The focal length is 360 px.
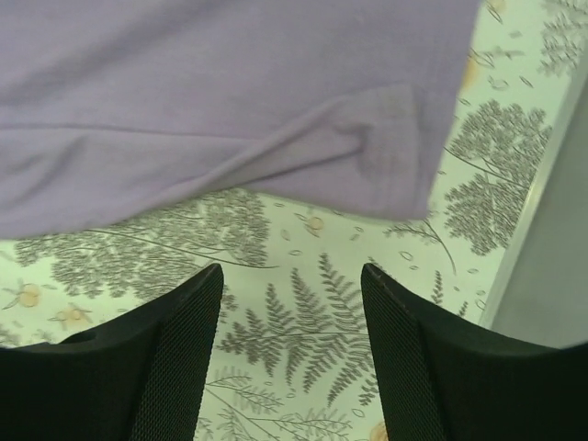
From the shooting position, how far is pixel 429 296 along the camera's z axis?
22.4cm

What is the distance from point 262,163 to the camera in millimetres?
203

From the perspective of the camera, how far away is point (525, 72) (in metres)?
0.205

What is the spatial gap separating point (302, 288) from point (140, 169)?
118 millimetres

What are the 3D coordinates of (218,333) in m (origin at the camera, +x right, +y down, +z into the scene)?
(-0.047, 0.068, 0.224)

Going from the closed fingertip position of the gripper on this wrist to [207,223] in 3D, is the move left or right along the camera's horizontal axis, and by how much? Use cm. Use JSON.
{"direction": "left", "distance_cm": 5.0}

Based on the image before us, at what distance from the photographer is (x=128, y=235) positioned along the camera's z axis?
0.213m

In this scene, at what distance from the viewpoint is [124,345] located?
0.221 ft

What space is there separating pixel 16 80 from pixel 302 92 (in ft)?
0.507

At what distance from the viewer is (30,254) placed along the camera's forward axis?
8.38 inches

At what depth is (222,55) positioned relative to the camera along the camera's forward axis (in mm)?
197

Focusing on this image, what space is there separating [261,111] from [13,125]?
0.452 ft

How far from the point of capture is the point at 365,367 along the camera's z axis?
0.231 m

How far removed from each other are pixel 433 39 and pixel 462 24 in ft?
0.059

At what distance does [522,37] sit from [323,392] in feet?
0.799

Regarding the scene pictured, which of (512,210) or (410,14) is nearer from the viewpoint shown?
(410,14)

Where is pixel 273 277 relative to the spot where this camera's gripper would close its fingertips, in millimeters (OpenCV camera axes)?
(-11, 13, 70)

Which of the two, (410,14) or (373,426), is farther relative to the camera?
(373,426)

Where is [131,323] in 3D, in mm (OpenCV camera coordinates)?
(-38, 23, 84)

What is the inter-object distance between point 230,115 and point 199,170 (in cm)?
3.5

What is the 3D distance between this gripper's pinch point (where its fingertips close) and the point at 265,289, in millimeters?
76

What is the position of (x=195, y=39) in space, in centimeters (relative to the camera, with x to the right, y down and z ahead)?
(-5.4, -10.1, 19.5)

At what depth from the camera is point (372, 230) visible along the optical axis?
217 mm

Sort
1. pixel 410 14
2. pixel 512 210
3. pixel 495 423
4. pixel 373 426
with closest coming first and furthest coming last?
pixel 495 423 → pixel 410 14 → pixel 512 210 → pixel 373 426

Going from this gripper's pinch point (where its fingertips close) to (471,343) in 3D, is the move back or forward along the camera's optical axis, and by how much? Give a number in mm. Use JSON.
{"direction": "back", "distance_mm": 80}

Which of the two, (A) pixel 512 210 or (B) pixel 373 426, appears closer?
(A) pixel 512 210

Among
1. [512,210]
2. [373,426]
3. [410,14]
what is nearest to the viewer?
[410,14]
